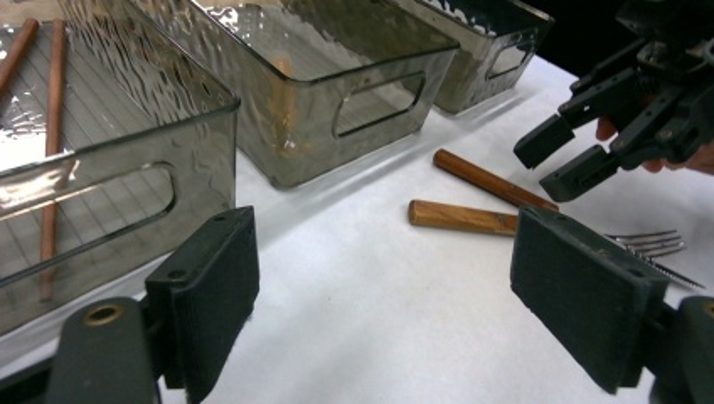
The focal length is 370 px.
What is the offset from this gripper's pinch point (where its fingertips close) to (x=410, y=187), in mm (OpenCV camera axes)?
(28, -18, 148)

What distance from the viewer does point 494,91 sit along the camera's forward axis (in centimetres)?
38.3

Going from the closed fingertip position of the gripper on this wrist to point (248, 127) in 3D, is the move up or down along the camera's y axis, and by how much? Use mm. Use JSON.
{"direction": "up", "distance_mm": 53}

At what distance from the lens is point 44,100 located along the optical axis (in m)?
0.233

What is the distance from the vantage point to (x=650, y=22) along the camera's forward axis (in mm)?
217

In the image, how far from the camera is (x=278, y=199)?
8.88 inches

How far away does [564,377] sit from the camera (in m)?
0.187

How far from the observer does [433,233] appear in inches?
9.31

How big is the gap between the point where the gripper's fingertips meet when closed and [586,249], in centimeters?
5.4

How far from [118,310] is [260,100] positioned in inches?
6.11

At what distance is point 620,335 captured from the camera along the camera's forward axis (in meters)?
0.068

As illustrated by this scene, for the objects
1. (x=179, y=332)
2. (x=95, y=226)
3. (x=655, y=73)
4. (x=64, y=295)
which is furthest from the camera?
(x=655, y=73)

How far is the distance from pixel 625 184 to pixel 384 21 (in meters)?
0.265

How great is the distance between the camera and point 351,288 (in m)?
0.194

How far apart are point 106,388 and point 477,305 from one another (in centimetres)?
19.1

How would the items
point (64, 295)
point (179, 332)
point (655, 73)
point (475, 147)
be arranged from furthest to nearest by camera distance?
1. point (475, 147)
2. point (655, 73)
3. point (64, 295)
4. point (179, 332)

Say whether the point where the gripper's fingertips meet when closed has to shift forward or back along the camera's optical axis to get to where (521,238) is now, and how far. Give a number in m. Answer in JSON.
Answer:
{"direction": "back", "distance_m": 0.019}

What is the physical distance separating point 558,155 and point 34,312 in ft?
1.254

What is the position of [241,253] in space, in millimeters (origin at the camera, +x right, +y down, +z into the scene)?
(-27, 12, 86)

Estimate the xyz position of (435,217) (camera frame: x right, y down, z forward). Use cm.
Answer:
(5.0, 1.0, 23.2)

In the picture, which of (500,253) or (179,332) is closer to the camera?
(179,332)

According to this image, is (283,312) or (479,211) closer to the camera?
(283,312)

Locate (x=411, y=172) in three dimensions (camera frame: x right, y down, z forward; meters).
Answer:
(0.041, -0.022, 0.274)

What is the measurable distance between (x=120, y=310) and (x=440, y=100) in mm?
322

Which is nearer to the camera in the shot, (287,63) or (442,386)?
(442,386)

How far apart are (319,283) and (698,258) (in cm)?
30.0

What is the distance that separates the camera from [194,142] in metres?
0.146
